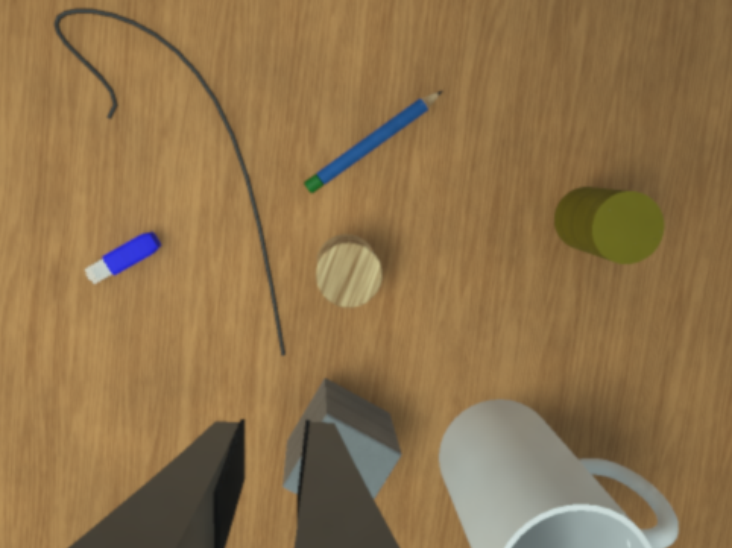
Q: fingers -> the mug at pixel (536, 481): lateral, vertical, depth?
A: right by 12.0 centimetres, down by 12.0 centimetres, forward by 17.9 centimetres
Q: Quick one: lateral offset from the jaws to the pen at pixel (369, 143)?
A: right by 3.4 centimetres
Q: how far do my fingers have to go to hit the cylinder at pixel (609, 223), each way
A: right by 17.6 centimetres, up by 1.6 centimetres, forward by 22.1 centimetres
Q: whats the distance to the plug at pixel (123, 257) from the gripper fingers
A: 27.7 centimetres
